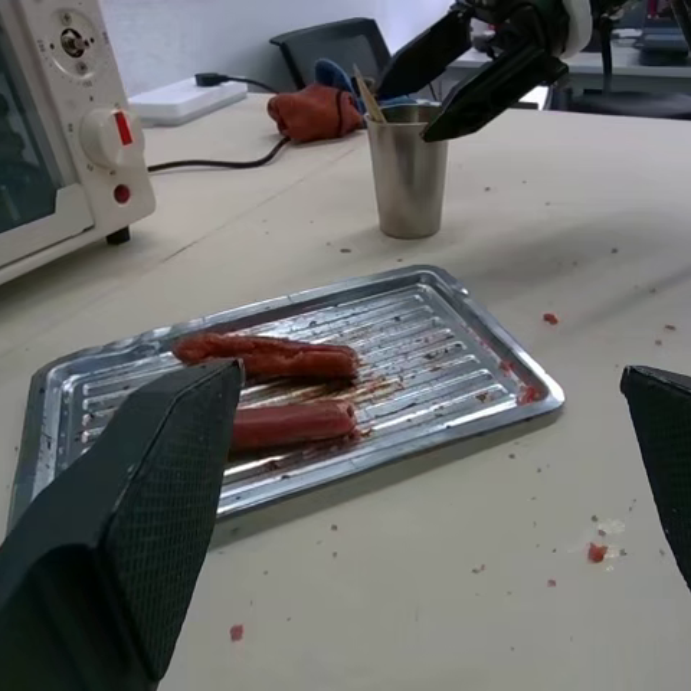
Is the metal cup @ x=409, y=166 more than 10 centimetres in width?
no
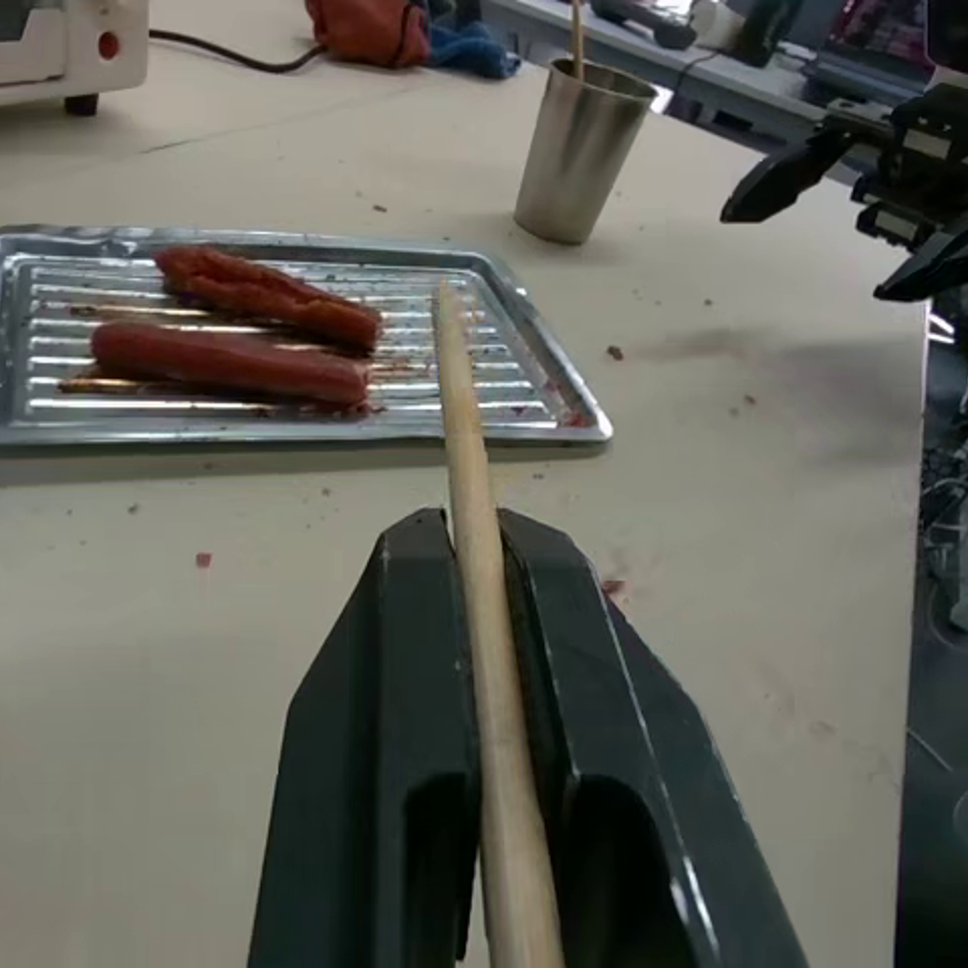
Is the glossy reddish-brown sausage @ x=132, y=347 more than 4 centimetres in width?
no
